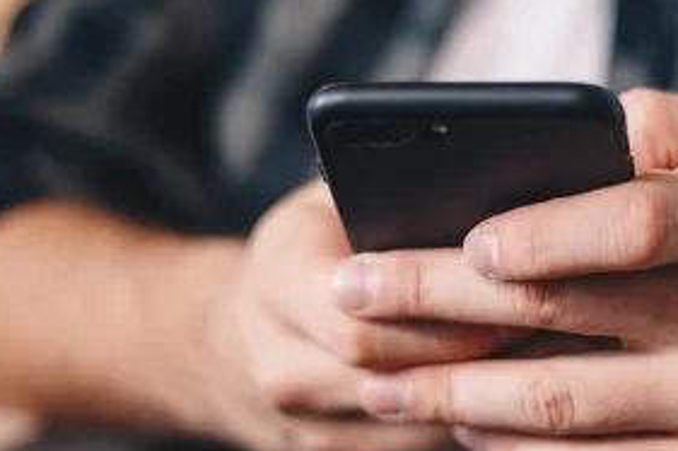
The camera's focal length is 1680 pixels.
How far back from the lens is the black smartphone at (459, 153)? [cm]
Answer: It's roughly 42.0 cm from the lens.
